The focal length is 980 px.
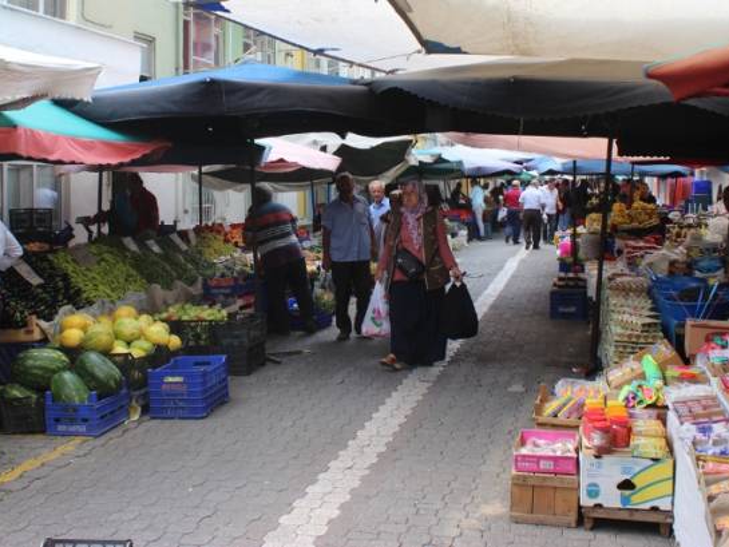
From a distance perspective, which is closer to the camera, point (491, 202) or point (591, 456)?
point (591, 456)

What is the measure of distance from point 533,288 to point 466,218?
15143 mm

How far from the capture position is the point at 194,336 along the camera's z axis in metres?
9.36

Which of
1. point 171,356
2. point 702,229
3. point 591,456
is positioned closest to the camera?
point 591,456

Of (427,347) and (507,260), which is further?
(507,260)

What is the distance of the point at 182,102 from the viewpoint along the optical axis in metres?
8.87

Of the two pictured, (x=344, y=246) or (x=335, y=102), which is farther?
(x=344, y=246)

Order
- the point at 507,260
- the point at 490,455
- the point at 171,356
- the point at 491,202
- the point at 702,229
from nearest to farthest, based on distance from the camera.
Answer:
the point at 490,455 → the point at 171,356 → the point at 702,229 → the point at 507,260 → the point at 491,202

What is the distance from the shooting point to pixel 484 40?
8.05 metres

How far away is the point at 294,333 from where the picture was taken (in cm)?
1218

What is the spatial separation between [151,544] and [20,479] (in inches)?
63.8

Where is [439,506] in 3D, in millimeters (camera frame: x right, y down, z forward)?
(431, 1340, 5678)

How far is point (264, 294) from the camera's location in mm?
11938

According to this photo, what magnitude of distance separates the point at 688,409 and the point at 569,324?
7.67m

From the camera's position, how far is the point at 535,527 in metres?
5.33

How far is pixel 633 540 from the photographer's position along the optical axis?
5.16 metres

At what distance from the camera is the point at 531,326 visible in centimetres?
1284

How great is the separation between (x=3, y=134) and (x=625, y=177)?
117 feet

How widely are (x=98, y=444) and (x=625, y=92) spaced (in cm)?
481

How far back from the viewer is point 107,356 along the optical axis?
7.84m

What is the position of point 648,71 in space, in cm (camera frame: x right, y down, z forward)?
(138, -99, 484)

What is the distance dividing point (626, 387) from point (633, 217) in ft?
36.7

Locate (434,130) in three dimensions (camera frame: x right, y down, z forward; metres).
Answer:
(0.72, -1.48, 10.18)
